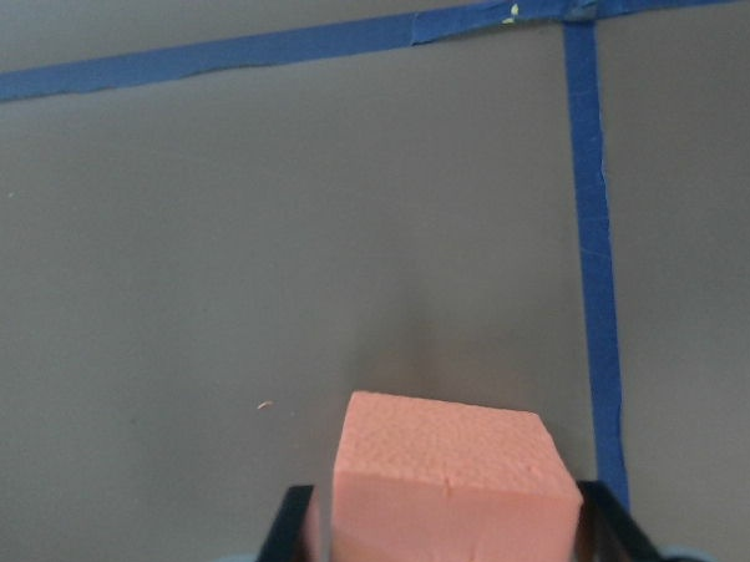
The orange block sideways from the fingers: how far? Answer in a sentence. The lateral shift required before the jaws line up with the orange block is 0.1cm to the right.
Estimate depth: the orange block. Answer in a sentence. From the look of it, the orange block is 13.0cm from the camera.
